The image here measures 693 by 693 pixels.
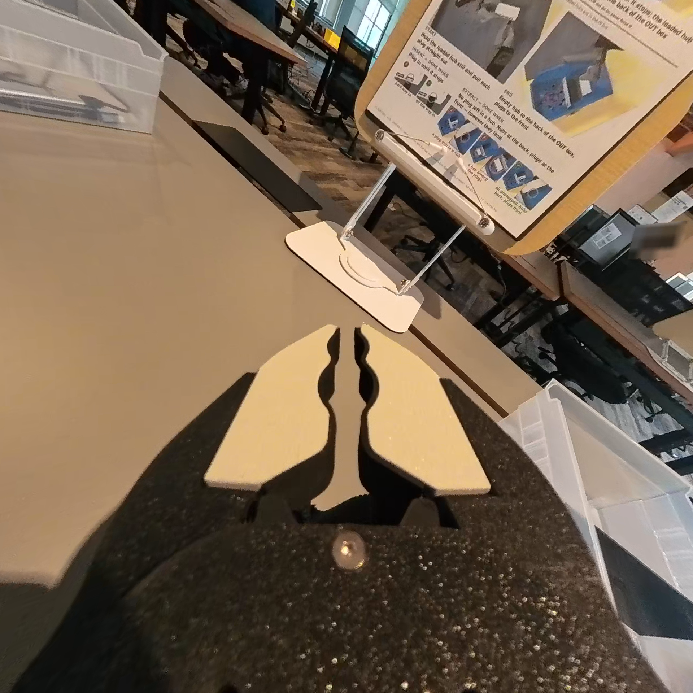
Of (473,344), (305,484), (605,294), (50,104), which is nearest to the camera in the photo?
(305,484)

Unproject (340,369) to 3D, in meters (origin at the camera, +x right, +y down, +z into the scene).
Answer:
(-0.007, 0.026, 0.322)

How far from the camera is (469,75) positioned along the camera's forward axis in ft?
1.192

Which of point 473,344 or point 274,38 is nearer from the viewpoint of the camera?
point 473,344

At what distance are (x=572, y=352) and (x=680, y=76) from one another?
1930 millimetres

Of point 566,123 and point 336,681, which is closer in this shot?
point 336,681

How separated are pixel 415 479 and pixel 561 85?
0.481 metres

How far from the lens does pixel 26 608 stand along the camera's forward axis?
0.134 m

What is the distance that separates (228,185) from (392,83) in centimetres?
27.1

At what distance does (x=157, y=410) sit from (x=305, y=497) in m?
0.185

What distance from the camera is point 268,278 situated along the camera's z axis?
356 mm

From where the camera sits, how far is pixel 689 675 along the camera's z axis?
0.874 ft

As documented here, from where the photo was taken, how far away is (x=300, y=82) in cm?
464.7

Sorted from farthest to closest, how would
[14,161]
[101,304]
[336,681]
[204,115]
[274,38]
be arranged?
1. [274,38]
2. [204,115]
3. [14,161]
4. [101,304]
5. [336,681]

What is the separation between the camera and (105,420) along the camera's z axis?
0.192 meters

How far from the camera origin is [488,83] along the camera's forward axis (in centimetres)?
35.8

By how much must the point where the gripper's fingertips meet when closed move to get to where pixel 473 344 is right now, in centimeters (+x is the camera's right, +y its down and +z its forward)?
(22.4, 0.5, 37.2)

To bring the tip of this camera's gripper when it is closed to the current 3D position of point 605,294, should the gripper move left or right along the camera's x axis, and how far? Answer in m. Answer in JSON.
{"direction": "right", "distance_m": 1.616}

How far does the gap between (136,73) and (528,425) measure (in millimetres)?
627

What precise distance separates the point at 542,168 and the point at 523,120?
0.061 meters

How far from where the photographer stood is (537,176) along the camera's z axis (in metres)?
0.359

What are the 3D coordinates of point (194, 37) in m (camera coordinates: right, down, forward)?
(-1.187, -2.405, 2.262)

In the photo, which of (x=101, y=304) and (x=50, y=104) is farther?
(x=50, y=104)

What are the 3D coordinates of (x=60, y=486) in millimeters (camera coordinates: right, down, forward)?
(-160, 79, 163)

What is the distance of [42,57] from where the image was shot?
300mm

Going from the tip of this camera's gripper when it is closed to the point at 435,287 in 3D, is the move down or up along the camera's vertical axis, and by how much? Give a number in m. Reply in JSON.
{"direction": "up", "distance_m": 0.506}

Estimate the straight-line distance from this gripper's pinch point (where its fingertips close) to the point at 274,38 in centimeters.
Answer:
297.9
